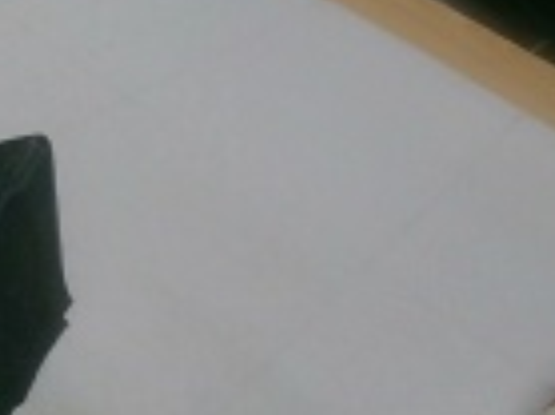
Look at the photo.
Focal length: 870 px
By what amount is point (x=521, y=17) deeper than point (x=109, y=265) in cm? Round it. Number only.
153

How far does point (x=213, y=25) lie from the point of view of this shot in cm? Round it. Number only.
41

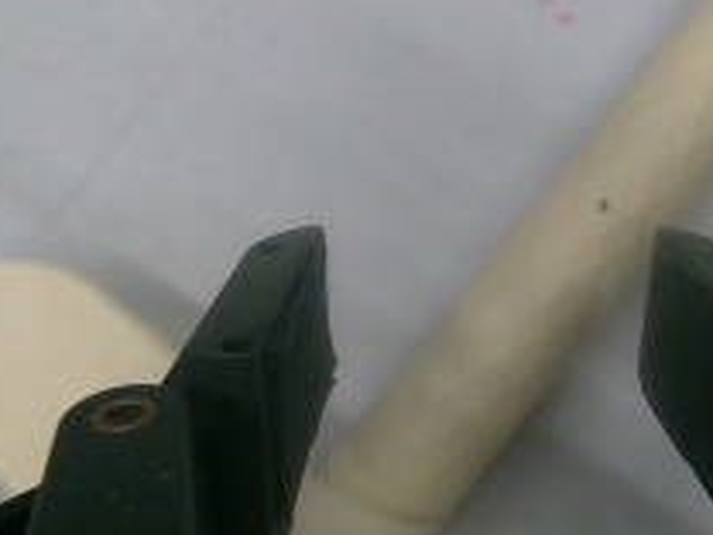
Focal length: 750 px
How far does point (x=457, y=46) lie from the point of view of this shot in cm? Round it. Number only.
16

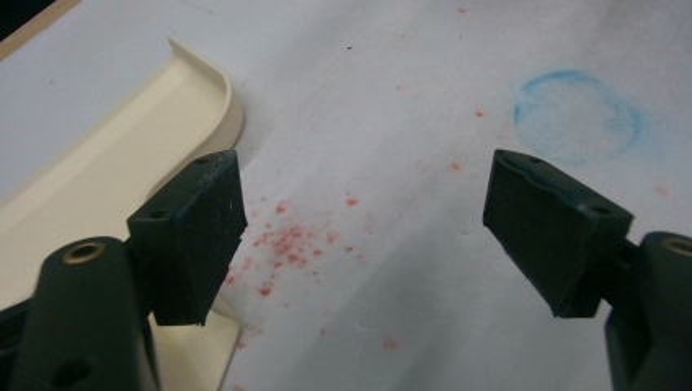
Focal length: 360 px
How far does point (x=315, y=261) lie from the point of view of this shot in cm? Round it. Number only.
14

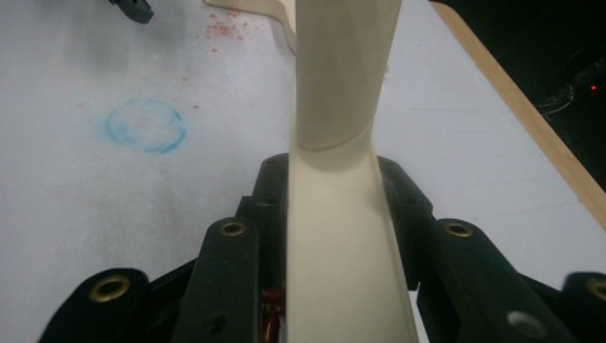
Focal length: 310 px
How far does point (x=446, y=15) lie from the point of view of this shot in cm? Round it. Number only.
50

